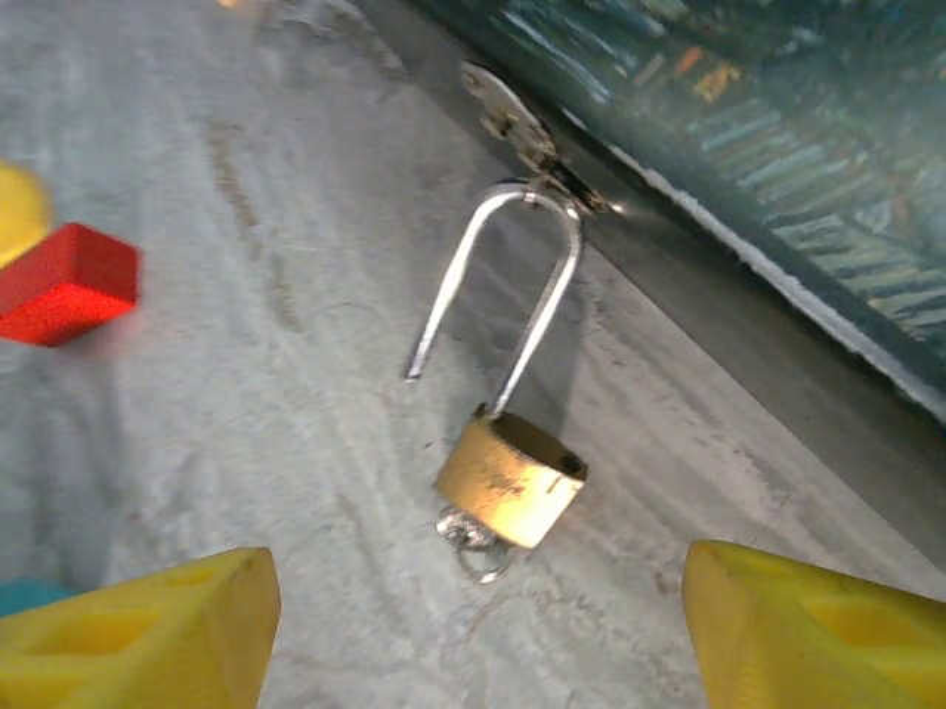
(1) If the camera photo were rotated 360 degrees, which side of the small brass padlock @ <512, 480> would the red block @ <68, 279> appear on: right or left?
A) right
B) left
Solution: B)
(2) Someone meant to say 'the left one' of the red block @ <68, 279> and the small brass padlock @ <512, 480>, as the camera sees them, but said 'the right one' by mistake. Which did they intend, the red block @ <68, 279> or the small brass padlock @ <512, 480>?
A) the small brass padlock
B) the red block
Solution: B)
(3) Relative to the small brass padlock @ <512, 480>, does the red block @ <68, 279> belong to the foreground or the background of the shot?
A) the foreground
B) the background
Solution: B)
